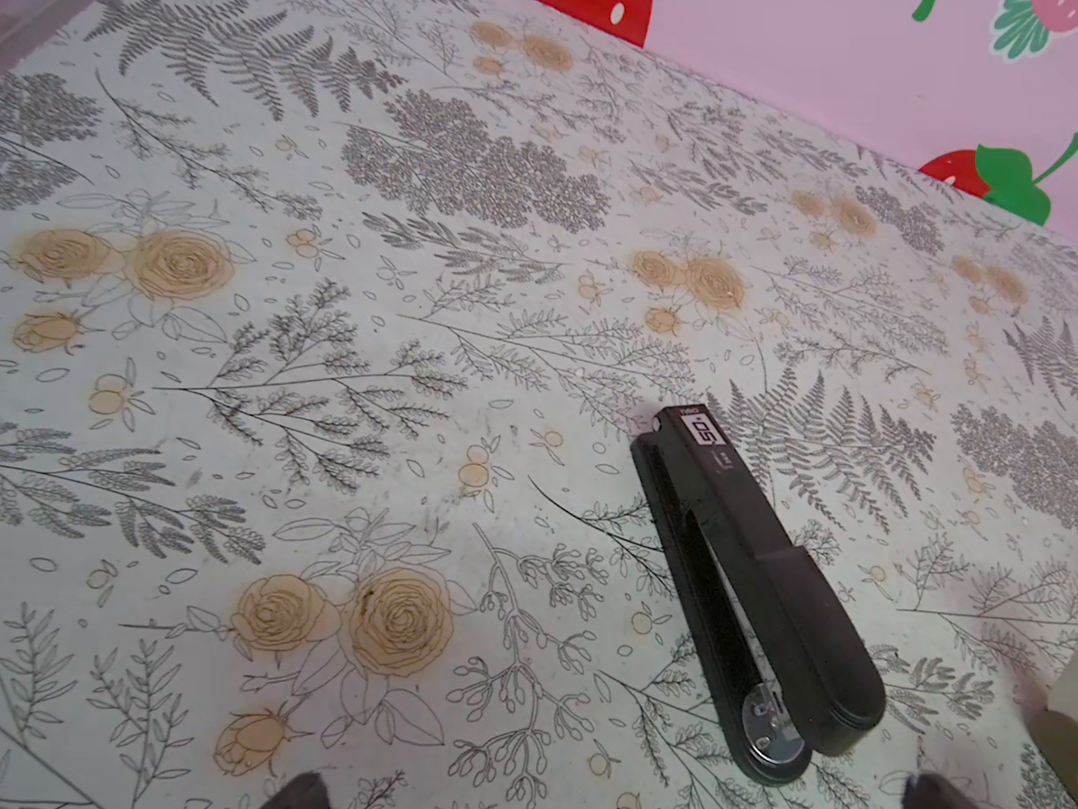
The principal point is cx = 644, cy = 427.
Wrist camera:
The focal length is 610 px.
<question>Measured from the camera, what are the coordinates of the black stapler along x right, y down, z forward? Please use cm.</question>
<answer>(5.0, 4.8, 22.7)</answer>
